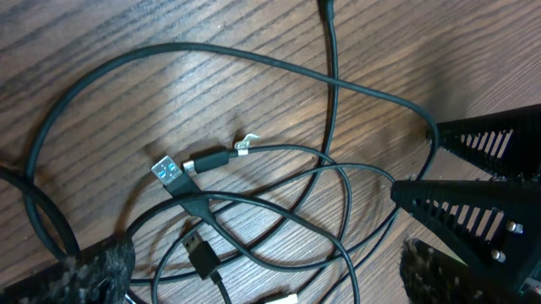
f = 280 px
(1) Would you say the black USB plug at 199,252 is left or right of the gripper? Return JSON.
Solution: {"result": "left"}
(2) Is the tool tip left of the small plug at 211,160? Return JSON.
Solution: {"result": false}
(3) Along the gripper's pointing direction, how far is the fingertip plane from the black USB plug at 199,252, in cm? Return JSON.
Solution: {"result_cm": 5.2}
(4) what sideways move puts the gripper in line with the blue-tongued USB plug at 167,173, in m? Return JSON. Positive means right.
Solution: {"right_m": -0.056}
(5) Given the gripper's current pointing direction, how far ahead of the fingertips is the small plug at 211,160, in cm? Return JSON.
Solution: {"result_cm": 7.2}
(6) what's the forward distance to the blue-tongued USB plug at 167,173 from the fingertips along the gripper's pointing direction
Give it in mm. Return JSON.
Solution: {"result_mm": 58}
